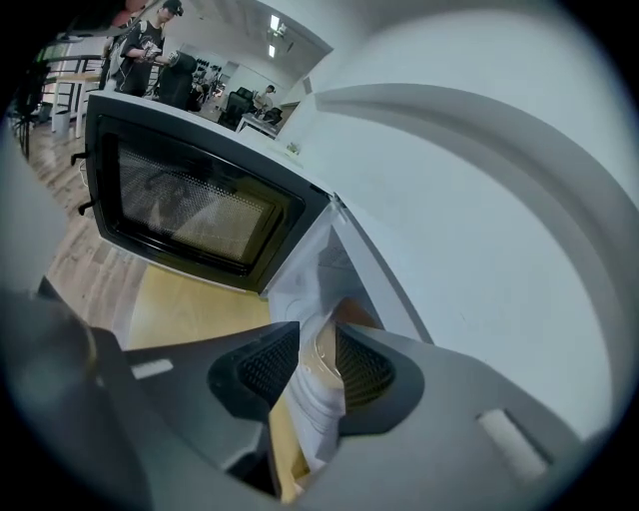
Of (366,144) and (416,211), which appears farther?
(366,144)

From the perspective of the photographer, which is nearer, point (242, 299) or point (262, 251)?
point (262, 251)

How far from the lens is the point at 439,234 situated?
393 mm

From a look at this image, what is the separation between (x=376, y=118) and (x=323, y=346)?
3.631 feet

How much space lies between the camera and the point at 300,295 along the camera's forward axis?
0.983 feet

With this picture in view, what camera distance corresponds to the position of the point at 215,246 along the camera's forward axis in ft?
0.676

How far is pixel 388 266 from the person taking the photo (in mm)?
116

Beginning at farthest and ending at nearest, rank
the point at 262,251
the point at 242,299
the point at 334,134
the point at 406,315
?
the point at 334,134
the point at 242,299
the point at 262,251
the point at 406,315

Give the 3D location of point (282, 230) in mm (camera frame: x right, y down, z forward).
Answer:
(-50, -29, 196)

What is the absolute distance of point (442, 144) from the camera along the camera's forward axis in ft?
1.314

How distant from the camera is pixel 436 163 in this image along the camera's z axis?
420mm

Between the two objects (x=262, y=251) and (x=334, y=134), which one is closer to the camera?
(x=262, y=251)

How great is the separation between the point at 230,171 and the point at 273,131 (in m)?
2.815

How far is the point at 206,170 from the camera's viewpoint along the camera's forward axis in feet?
0.414

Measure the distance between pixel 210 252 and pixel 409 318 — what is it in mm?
271

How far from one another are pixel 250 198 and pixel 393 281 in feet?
0.571

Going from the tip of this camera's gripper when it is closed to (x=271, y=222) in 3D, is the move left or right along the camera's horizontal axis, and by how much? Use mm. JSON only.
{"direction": "left", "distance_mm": 57}

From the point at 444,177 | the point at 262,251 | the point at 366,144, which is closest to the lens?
the point at 262,251

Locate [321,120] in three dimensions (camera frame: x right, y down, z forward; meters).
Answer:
(0.026, -1.377, 1.285)

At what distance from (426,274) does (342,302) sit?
308mm

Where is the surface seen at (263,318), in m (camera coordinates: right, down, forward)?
(-0.107, 0.128, 0.263)

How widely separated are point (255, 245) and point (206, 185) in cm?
10.6

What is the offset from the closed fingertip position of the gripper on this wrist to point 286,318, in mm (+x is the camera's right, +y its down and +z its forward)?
(-52, 67, 145)

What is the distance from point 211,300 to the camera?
8.90 inches

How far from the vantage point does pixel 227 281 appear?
0.244m

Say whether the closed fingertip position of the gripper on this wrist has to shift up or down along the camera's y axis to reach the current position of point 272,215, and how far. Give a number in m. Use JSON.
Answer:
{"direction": "up", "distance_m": 0.100}

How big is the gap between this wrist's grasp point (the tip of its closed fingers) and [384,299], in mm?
61
